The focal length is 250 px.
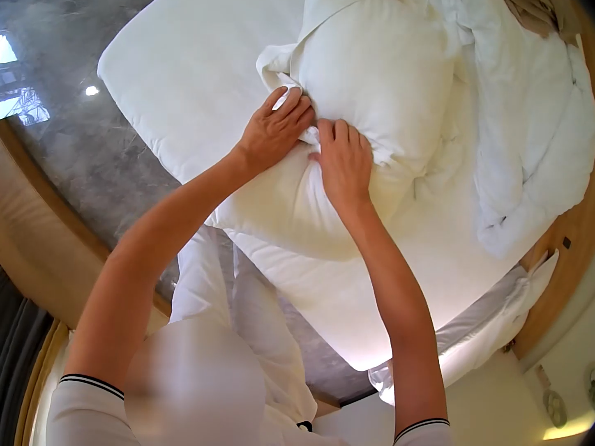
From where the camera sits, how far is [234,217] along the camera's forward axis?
46.2 centimetres

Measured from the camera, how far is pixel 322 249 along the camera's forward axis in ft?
1.85

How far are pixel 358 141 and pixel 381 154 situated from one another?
0.146 feet

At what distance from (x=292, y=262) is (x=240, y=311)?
0.743ft

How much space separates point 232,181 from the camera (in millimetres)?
380

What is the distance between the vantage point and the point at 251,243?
628 millimetres

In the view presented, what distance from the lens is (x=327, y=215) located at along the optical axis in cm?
48.0

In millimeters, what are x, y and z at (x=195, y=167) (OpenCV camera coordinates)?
(-219, -122, 507)

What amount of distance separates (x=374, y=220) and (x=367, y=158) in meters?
0.10

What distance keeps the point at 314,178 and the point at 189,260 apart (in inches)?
16.45

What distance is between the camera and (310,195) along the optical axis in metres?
0.47

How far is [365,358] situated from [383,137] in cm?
120.3

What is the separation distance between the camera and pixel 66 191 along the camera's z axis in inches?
35.50

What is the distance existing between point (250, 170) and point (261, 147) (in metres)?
0.04

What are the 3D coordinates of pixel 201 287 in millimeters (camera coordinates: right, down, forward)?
(-238, 162, 585)

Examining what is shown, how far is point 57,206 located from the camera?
867 mm

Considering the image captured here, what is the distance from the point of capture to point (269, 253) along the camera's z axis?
0.65m

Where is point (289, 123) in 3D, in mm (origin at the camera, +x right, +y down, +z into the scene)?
(-10, -167, 400)
